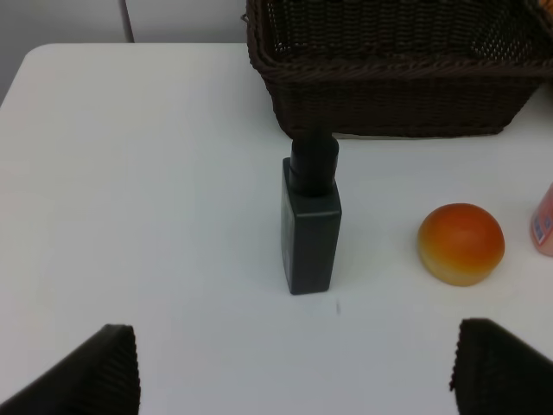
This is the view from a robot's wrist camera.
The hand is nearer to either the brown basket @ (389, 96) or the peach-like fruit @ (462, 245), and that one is the peach-like fruit.
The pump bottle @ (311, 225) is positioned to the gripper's right.
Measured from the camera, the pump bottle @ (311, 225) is 0.347 meters away.
